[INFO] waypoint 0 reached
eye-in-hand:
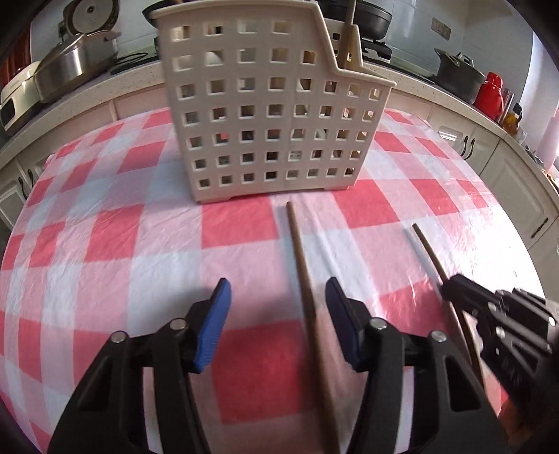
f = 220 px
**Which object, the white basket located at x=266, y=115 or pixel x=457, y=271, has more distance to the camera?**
pixel x=457, y=271

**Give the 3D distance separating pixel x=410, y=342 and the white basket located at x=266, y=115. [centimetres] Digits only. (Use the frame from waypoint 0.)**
14.1

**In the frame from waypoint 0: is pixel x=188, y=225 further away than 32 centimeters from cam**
no

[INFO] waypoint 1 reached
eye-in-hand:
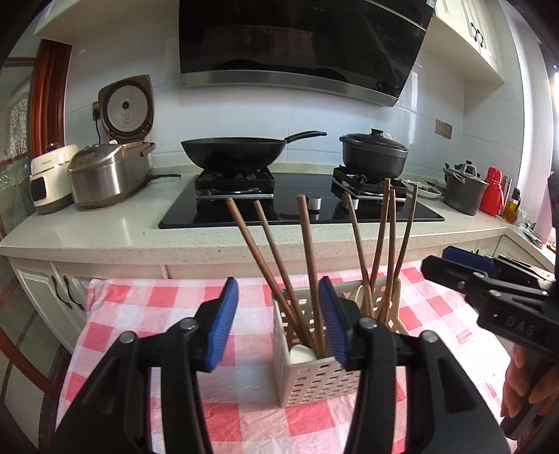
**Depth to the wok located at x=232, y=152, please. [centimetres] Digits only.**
48.2

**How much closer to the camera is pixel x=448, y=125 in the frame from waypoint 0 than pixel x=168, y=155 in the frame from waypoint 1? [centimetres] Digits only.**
35.6

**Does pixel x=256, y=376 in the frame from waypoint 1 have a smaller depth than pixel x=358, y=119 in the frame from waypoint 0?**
no

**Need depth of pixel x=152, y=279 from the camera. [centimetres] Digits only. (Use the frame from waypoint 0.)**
12.7

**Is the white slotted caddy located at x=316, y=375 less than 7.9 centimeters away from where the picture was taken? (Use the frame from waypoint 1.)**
no

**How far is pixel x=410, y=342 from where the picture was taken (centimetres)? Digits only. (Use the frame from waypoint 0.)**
6.8

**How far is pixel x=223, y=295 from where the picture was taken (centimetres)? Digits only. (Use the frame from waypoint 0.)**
10.3

